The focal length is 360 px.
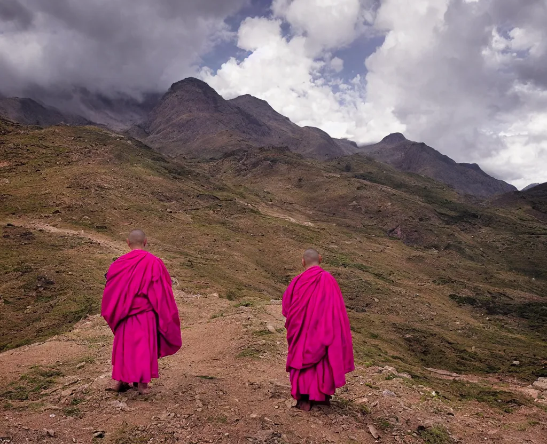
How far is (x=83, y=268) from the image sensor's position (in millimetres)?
13758

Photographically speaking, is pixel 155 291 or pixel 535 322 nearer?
pixel 155 291

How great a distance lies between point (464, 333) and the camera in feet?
50.2

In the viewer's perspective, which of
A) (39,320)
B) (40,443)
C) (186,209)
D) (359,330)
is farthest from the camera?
(186,209)

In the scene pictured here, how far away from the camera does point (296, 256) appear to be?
2406 centimetres

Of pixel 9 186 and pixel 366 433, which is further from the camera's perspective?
pixel 9 186

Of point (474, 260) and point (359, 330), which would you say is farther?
point (474, 260)

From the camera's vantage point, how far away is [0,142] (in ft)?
99.1

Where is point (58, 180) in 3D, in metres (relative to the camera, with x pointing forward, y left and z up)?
(25.98, 15.56, 3.00)

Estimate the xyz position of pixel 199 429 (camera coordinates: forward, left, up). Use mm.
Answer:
(4414, 909, -2557)

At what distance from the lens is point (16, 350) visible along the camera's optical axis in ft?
26.6

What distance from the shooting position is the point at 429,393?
6.98m

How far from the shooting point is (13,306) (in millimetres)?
10742

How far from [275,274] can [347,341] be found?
52.4 ft

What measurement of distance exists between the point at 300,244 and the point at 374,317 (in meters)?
11.5

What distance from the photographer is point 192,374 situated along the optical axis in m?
6.66

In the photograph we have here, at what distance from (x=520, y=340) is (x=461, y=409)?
1141 centimetres

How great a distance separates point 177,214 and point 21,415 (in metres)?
23.6

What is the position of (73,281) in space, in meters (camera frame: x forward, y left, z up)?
(12.55, 6.97, -2.08)

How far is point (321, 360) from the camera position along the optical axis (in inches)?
198

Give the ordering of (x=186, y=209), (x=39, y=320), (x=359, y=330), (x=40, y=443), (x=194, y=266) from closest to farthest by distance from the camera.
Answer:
(x=40, y=443) → (x=39, y=320) → (x=359, y=330) → (x=194, y=266) → (x=186, y=209)

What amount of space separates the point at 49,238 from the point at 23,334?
861 centimetres

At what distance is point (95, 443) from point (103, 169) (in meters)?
30.0
